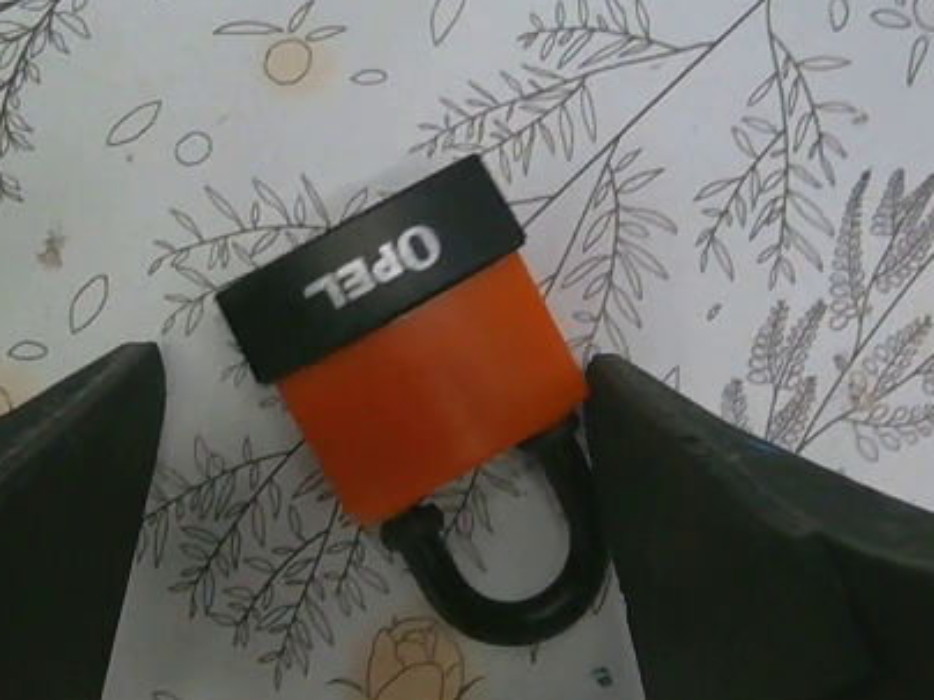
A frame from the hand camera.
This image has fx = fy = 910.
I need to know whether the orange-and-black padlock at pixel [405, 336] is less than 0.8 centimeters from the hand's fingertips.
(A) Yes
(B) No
(B)
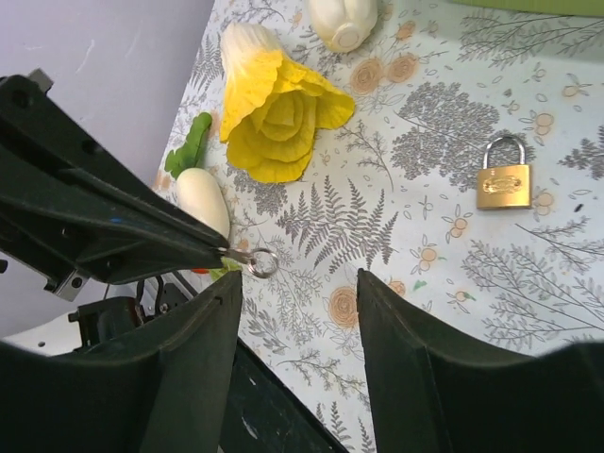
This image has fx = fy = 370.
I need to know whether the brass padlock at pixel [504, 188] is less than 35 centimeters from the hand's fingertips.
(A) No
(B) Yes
(B)
